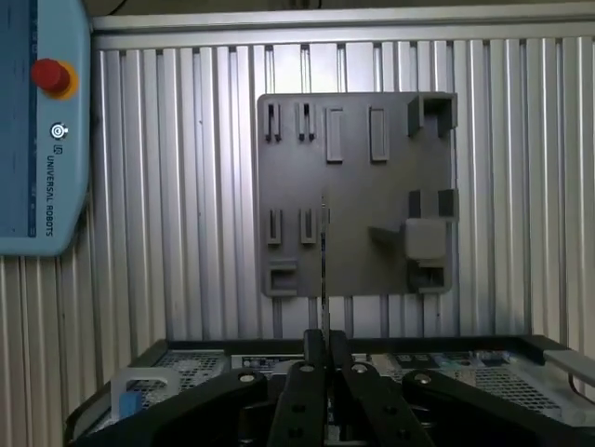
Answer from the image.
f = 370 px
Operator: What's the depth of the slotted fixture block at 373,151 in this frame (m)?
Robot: Roughly 0.383 m from the viewpoint.
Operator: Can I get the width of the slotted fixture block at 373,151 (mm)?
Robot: I'd say 199 mm.
